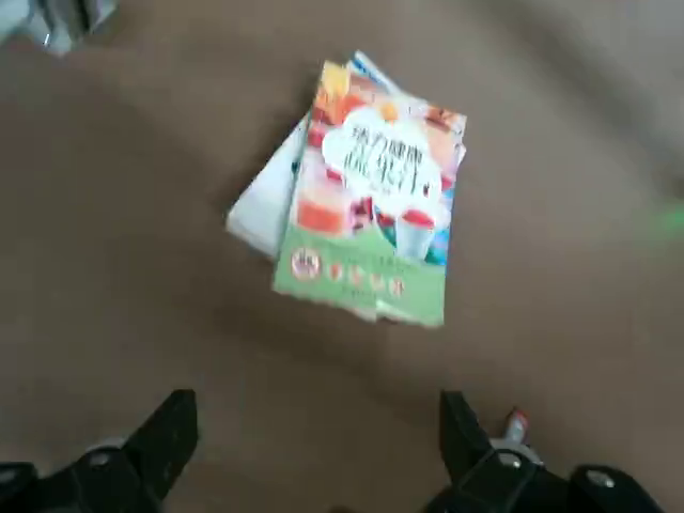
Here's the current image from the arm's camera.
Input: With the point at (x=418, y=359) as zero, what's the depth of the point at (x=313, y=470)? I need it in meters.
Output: -0.067 m
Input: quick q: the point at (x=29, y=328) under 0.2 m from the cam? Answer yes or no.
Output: No
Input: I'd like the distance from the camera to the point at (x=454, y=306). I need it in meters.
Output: 0.506 m
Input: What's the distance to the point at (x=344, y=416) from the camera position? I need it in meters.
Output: 0.428 m
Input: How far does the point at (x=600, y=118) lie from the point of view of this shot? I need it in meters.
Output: 0.689 m
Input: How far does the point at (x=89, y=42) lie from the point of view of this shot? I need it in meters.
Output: 0.387 m
